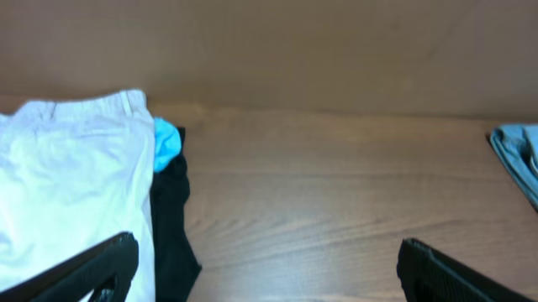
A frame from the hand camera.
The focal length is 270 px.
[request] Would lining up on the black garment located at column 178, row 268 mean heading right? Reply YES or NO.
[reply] NO
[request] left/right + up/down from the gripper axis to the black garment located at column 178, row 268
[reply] Move 134 mm to the left and 255 mm down.
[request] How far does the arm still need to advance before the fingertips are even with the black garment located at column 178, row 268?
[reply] 210 mm along the approach axis.
